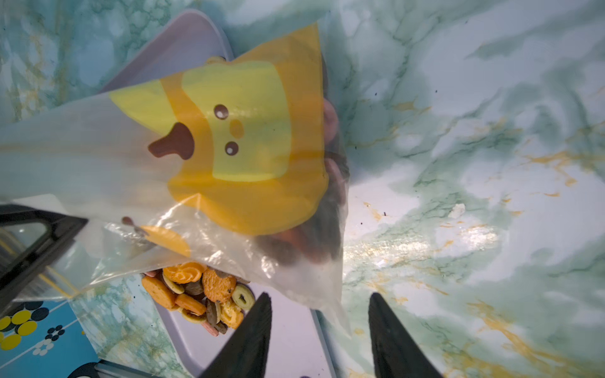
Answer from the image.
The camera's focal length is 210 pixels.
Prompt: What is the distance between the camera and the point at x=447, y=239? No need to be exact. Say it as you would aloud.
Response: six inches

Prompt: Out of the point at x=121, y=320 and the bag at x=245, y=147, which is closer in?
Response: the bag at x=245, y=147

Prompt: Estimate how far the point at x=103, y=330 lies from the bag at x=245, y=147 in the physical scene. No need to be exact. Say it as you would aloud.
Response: twenty-four inches

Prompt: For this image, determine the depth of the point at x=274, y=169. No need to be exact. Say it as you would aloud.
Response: four inches

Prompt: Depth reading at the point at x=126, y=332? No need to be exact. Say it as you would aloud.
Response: fifteen inches

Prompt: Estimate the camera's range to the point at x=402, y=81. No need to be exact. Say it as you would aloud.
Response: five inches

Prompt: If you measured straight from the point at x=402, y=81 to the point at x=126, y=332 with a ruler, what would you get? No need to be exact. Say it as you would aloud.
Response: twenty-two inches

